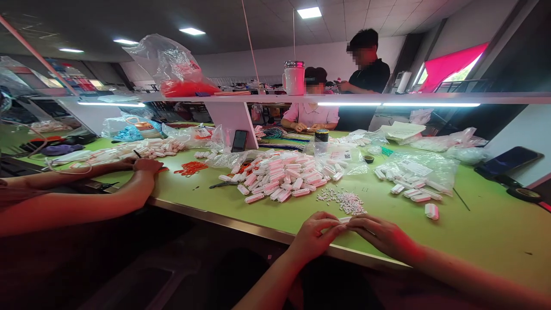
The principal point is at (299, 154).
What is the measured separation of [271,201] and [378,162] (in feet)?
1.68

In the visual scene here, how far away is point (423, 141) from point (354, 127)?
149.6 centimetres

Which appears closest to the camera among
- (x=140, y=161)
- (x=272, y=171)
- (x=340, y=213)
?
(x=340, y=213)

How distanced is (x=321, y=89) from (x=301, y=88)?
0.60m

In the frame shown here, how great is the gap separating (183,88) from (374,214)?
0.94 m

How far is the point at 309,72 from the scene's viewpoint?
37.09 inches

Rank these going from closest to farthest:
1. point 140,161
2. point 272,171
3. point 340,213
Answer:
point 340,213 → point 272,171 → point 140,161

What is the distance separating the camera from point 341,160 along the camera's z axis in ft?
2.04

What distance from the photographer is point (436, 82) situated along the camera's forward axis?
3483mm

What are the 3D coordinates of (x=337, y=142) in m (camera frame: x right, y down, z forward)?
(0.215, -0.091, 0.803)

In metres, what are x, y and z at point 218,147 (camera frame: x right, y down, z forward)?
(-0.464, -0.052, 0.794)

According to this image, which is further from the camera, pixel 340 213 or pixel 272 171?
pixel 272 171

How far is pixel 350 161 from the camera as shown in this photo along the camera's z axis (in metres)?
0.62

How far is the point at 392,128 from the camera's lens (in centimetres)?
92.7

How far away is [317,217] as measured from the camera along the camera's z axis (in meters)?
0.32

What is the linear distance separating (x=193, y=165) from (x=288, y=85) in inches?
24.67

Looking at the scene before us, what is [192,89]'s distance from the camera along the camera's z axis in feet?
1.97

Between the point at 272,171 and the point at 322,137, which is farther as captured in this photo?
the point at 322,137

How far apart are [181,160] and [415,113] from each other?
1.33 m

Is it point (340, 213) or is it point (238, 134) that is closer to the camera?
point (340, 213)

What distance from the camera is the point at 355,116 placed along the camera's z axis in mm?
2087

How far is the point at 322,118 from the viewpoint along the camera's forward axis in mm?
1203

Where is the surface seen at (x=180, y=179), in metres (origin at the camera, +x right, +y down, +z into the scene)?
(-0.481, 0.133, 0.564)
